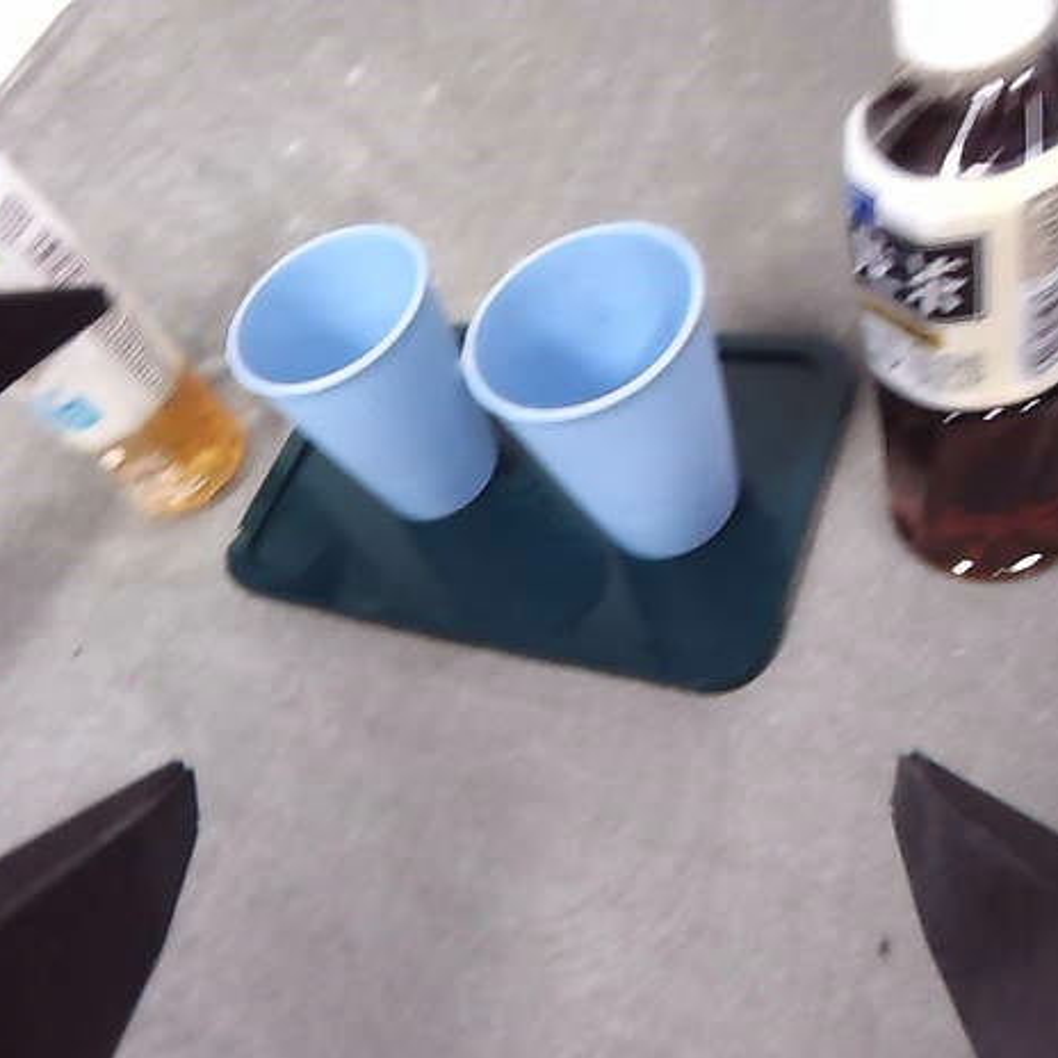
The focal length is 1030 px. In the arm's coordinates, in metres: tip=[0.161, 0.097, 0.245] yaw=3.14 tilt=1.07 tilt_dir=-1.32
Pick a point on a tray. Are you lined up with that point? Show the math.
Tray: pixel (710, 614)
Spot straight below the gripper: below the picture
Gap right in the picture ≈ -0.028 m
Gap up in the picture ≈ 0.160 m
Picture right, in the arm's axes = (cos(yaw), sin(yaw)) = (cos(3.14), sin(3.14)) = (-1.000, 0.002)
Picture up, in the arm's axes = (-sin(yaw), cos(yaw)) = (-0.002, -1.000)
Move = gap right × picture right + gap up × picture up = -0.028 × (-1.000, 0.002) + 0.160 × (-0.002, -1.000) = (0.028, -0.160) m
Target = tip + move = (0.161, 0.097) + (0.028, -0.160) = (0.189, -0.063) m
Distance to move = √(0.028² + (-0.160)²) = 0.162 m
Lined up (within 0.02 m)? 0.162 ≥ 0.02, so no
